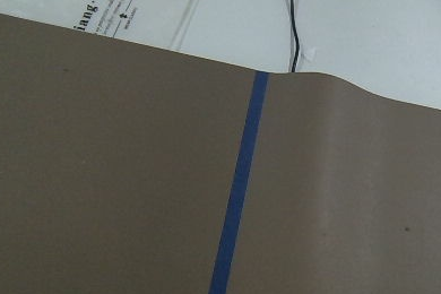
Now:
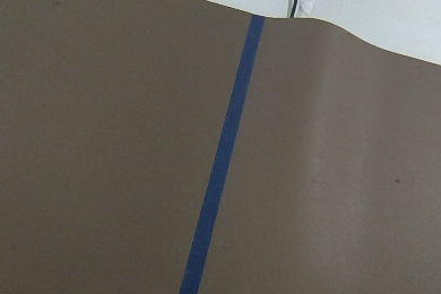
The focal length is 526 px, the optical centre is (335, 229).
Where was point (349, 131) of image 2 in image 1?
[357, 181]
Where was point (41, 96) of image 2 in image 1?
[55, 164]
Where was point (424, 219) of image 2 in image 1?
[436, 266]
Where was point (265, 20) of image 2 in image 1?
[268, 76]
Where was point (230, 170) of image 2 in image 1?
[241, 227]
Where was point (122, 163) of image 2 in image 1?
[136, 226]
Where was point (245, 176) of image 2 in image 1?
[257, 233]
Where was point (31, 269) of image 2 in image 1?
out of view
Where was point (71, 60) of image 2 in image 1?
[84, 127]
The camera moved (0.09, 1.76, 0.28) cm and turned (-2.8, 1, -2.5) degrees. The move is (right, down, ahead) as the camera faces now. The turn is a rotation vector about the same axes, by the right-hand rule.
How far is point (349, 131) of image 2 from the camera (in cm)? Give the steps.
Same point in image 1: (357, 181)
Lens distortion: small
With the camera's turn undone = (357, 181) rotated by (2.8, -1, 2.5) degrees = (351, 156)
Parallax in y = 156 - 131 = 25 px
Pixels from centre = 156 - 229 = -73 px
Depth = (focal length * move down - pixels from centre * move ahead) / parallax = (526 * 1.76 - (-73) * 0.28) / 25 = (925.76 - (-20.44)) / 25 = 946.2 / 25 = 37.8 cm
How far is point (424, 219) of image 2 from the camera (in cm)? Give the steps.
Same point in image 1: (436, 266)
Lens distortion: small
With the camera's turn undone = (436, 266) rotated by (2.8, -1, 2.5) degrees = (425, 244)
Parallax in y = 244 - 219 = 25 px
Pixels from centre = 244 - 229 = 15 px
Depth = (focal length * move down - pixels from centre * move ahead) / parallax = (526 * 1.76 - 15 * 0.28) / 25 = (925.76 - 4.2) / 25 = 921.56 / 25 = 36.9 cm
